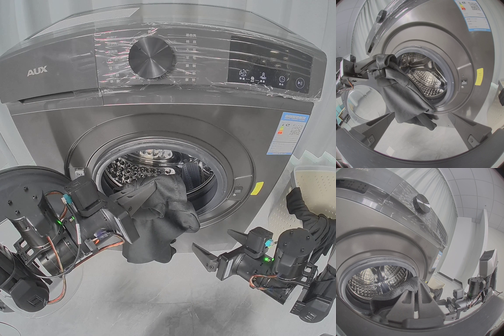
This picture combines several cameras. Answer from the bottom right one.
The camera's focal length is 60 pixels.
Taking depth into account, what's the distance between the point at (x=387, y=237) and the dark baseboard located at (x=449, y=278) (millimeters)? Roughly 2695 millimeters.
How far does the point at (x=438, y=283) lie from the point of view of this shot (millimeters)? The point at (x=438, y=283) sits about 852 millimeters away.
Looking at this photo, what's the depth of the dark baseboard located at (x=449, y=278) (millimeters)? 2161 millimeters or so.
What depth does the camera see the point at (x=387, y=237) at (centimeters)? Close to 12.2 centimeters.
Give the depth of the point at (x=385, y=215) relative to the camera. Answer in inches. 3.6 inches from the camera.
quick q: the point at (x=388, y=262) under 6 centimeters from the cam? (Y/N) N
